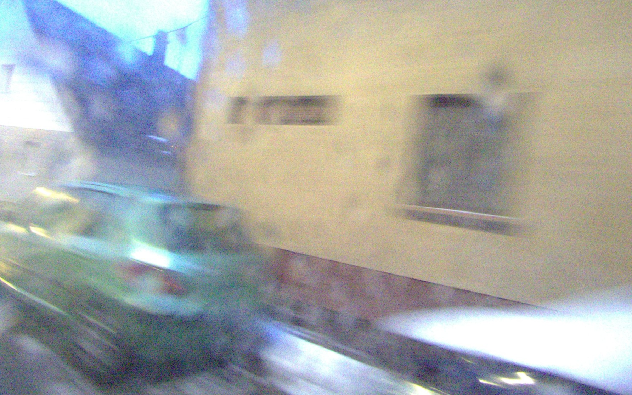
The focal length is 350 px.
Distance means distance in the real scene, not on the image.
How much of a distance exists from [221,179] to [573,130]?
503 cm

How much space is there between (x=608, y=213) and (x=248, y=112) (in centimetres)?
519

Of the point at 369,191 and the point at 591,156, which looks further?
the point at 369,191

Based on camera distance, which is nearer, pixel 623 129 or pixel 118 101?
pixel 623 129

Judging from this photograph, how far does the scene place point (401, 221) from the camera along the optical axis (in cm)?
471

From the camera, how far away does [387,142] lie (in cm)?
488

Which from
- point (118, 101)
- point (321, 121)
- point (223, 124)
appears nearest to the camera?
point (321, 121)

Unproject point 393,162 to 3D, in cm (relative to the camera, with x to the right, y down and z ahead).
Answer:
(106, -46, 484)

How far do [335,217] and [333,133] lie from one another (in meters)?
1.20

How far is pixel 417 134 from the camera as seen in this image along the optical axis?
4744 millimetres

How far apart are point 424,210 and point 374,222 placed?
0.69 metres

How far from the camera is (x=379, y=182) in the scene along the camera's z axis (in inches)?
193

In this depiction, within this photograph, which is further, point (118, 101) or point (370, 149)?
point (118, 101)

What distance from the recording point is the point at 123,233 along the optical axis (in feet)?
9.16

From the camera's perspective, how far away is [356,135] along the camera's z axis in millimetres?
5086

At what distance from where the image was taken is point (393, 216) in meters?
4.78

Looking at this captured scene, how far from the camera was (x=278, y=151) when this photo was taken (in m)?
5.67

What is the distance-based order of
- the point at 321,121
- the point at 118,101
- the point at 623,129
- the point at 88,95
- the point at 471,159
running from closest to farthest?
the point at 623,129, the point at 471,159, the point at 321,121, the point at 88,95, the point at 118,101

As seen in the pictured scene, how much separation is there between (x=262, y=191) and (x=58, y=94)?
8.10 metres

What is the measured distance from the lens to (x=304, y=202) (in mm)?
5381

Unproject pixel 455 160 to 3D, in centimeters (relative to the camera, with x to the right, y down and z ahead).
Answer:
(185, -47, 470)

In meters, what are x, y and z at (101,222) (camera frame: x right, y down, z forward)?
(-2.24, 0.25, 3.59)

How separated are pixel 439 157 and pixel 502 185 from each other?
0.85 metres
